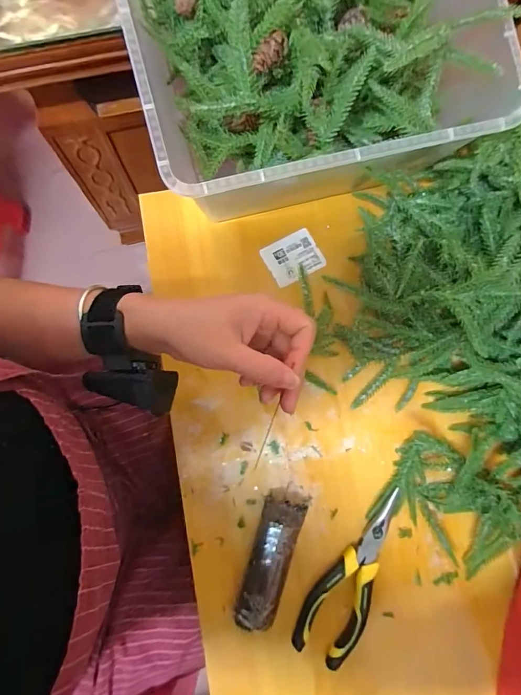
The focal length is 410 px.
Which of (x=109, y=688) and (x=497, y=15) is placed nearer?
(x=497, y=15)

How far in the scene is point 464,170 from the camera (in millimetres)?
380

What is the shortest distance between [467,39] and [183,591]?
1.901 feet

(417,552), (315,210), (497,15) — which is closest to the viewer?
(497,15)

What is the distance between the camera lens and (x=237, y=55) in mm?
323

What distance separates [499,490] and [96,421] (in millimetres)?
405

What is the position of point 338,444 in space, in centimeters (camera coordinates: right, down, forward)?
(7.6, 9.6, 40.1)

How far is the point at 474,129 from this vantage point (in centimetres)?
31.8

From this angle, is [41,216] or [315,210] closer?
[315,210]

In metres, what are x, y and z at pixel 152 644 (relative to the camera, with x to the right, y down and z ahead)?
(-0.109, 0.301, 0.414)

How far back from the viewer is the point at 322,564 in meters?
0.381

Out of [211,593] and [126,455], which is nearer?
[211,593]

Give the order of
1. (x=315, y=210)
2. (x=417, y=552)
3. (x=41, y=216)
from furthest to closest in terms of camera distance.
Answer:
(x=41, y=216) > (x=315, y=210) > (x=417, y=552)

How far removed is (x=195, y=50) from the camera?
0.374 meters

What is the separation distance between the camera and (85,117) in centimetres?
59.5

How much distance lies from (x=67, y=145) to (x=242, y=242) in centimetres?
39.3

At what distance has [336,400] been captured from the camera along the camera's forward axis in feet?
1.344

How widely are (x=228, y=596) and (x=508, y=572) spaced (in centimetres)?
26.6

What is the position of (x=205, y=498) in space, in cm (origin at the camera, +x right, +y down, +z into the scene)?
(-5.2, 14.5, 39.0)

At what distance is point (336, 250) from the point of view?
46.6cm

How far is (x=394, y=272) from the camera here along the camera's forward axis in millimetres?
382

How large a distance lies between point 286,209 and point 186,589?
422mm

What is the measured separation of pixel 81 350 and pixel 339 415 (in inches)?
9.76
